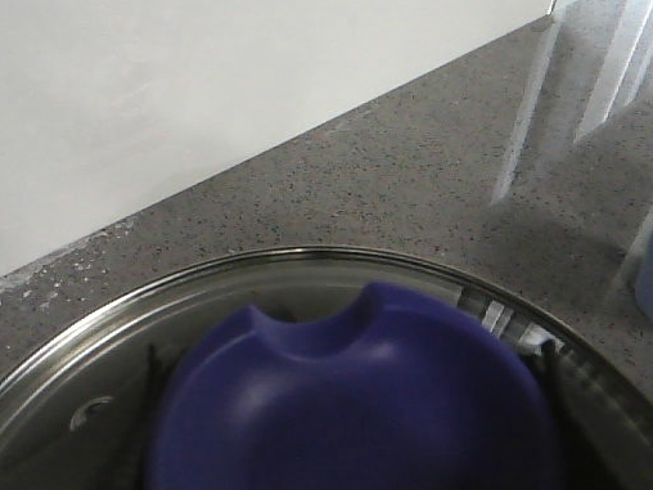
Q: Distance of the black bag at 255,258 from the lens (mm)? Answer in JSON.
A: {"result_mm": null}
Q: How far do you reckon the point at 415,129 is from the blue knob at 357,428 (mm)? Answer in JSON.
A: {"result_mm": 425}
